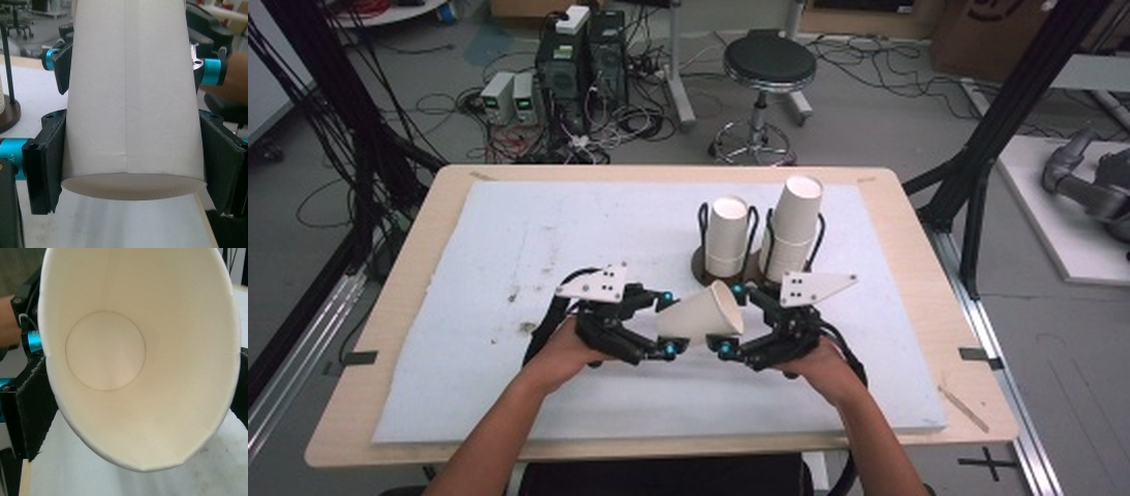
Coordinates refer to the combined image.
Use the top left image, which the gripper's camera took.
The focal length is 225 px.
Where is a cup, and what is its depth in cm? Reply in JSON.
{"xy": [133, 97], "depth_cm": 8.1}
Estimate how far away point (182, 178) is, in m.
0.08
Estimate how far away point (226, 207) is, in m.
0.08
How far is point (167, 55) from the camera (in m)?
0.09
